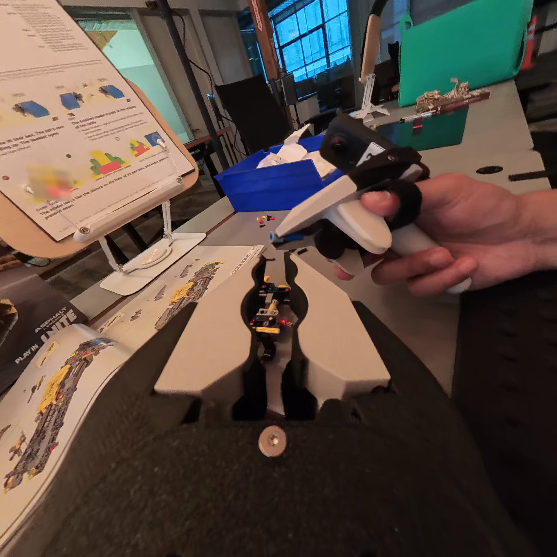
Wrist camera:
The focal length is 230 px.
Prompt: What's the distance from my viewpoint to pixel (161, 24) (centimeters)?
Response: 350.7 centimeters

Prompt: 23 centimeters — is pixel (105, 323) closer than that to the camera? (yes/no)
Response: no

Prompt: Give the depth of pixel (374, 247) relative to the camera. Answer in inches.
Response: 6.0 inches

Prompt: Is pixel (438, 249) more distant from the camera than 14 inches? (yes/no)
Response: no

